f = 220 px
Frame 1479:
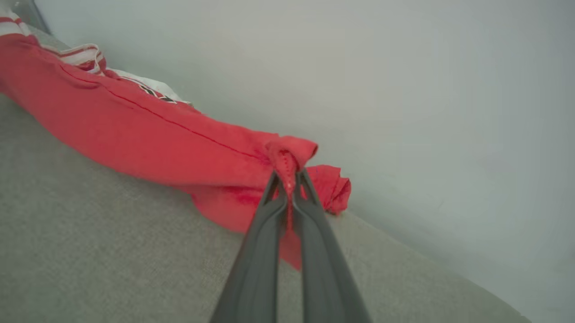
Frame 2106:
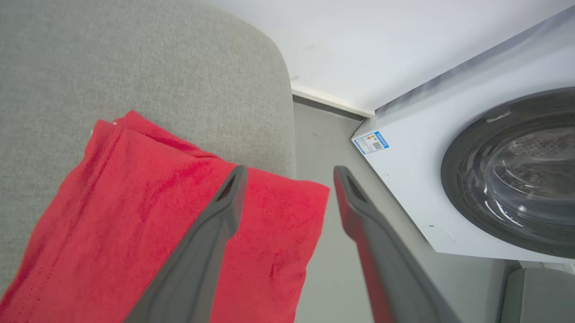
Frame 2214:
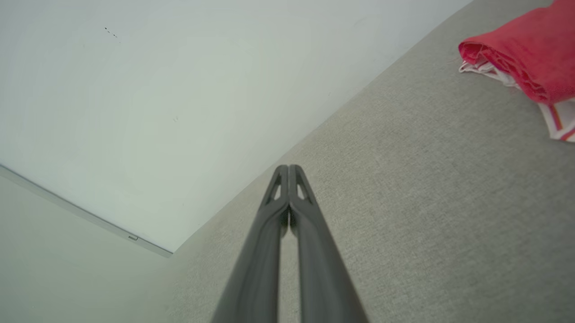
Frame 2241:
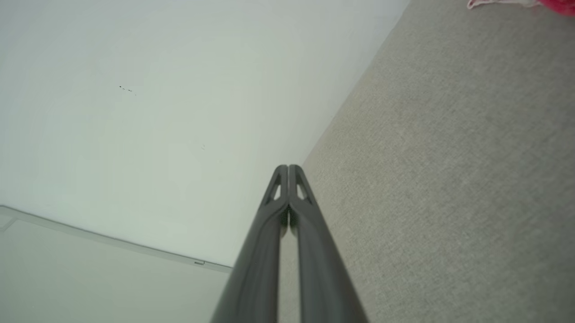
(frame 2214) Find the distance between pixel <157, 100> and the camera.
~25.4 in.
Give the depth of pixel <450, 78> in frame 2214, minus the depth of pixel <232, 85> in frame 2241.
-13.6 in.
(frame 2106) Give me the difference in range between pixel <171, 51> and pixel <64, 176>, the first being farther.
~3.0 in.
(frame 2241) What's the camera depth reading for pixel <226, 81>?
~23.6 in.
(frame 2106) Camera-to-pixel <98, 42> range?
~7.8 in.
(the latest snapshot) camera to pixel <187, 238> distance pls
~37.5 in.
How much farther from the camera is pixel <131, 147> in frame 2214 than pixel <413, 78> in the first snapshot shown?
18.0 in.
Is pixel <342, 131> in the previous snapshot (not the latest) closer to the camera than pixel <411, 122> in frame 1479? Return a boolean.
False
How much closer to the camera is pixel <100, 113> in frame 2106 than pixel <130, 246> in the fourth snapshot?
32.6 in.
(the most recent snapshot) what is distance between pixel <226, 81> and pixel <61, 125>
~22.2 in.
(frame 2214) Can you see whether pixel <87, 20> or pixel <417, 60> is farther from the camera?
Pixel <87, 20>.
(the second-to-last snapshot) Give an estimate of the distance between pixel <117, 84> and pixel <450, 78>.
~31.0 in.
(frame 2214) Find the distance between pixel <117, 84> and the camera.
~24.5 in.
